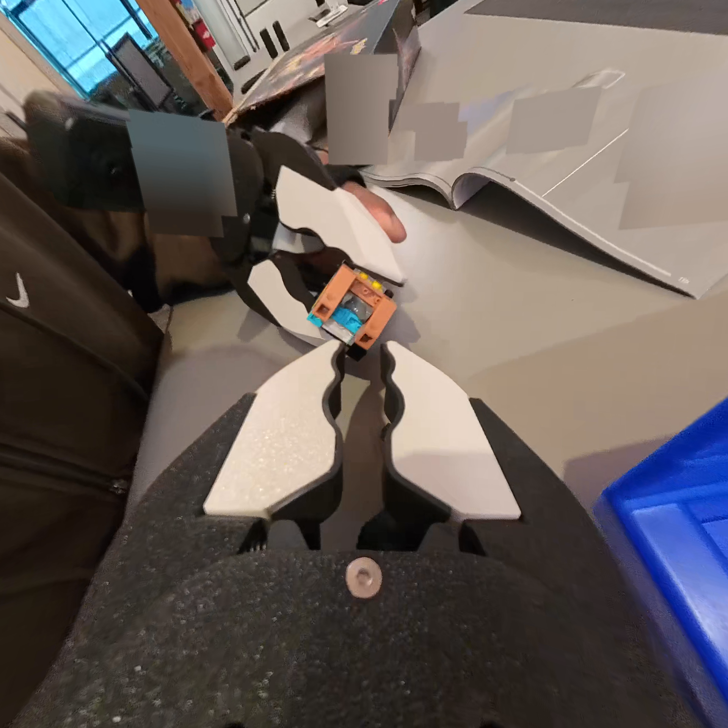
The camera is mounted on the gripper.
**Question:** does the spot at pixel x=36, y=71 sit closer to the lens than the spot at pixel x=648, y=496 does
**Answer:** No.

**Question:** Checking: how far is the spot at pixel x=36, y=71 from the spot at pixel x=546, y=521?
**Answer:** That's roughly 4.50 m.

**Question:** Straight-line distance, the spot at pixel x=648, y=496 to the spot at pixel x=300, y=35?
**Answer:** Straight line: 2.57 m.

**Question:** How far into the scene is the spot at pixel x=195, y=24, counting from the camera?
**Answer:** 2.00 m, roughly.

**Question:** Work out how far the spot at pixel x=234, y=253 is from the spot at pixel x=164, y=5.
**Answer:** They're about 2.94 m apart.

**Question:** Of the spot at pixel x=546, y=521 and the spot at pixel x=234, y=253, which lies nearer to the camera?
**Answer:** The closer one is the spot at pixel x=546, y=521.

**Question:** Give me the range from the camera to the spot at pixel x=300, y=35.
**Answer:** Approximately 1.74 m.

